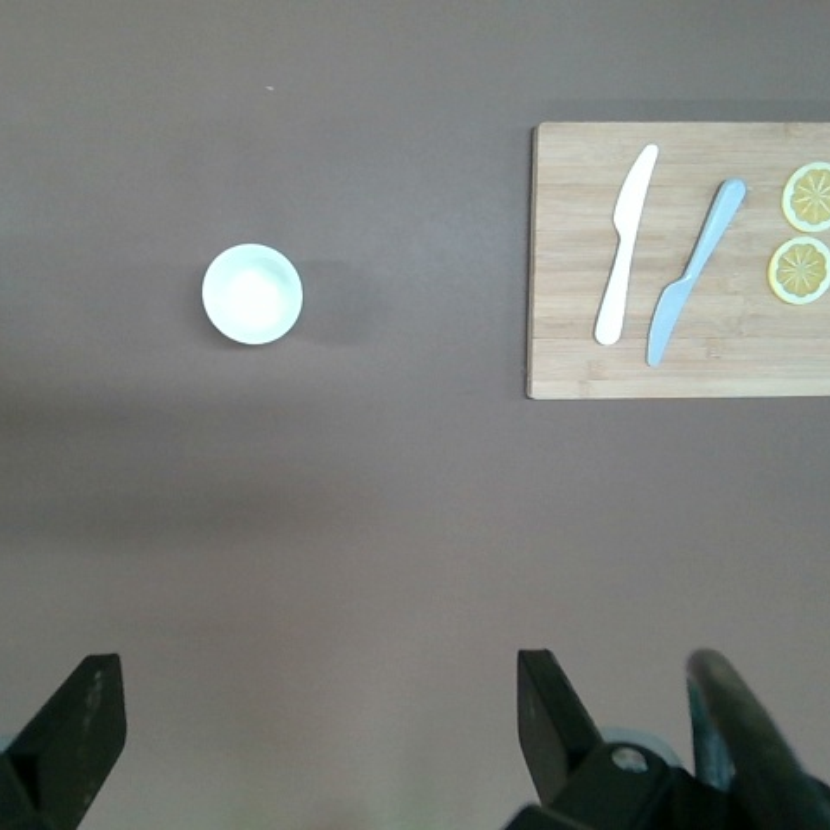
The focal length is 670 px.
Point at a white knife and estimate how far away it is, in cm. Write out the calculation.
Location: (630, 199)
Edges: (602, 342), (643, 149)
Apparent span = sqrt((643 - 602)^2 + (342 - 149)^2) = 197 px
Real span: about 16.7 cm
Depth = focal length * real span / apparent span = 670 * 16.7 / 197 = 56.8 cm
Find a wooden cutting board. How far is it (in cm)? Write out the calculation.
Location: (742, 344)
Edges: (720, 123), (720, 395)
Apparent span = 395 - 123 = 272 px
Real span: about 23.7 cm
Depth = focal length * real span / apparent span = 670 * 23.7 / 272 = 58.4 cm
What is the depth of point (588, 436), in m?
0.619
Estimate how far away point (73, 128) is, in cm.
56.8
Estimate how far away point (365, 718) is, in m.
0.657
